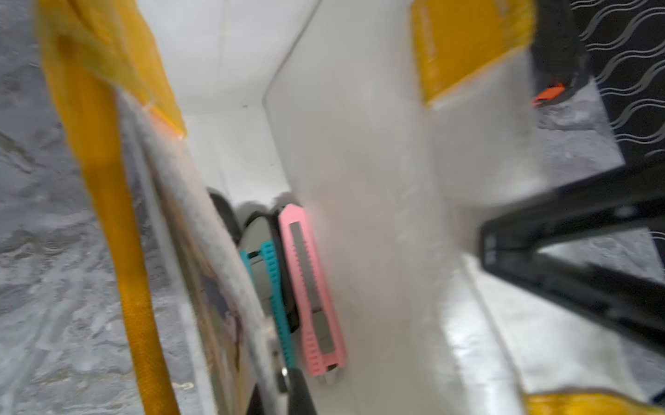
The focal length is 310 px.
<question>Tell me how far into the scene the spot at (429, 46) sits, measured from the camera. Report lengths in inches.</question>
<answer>5.0 inches.</answer>
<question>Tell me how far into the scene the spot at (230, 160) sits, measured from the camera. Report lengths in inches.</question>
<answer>11.5 inches.</answer>
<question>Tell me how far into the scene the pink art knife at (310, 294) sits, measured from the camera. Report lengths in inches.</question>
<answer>10.5 inches.</answer>
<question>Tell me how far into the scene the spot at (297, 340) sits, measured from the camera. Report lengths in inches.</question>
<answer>10.3 inches.</answer>
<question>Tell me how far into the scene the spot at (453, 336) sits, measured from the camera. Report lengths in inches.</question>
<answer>6.0 inches.</answer>
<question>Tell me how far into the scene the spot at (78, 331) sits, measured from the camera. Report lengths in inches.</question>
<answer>8.7 inches.</answer>
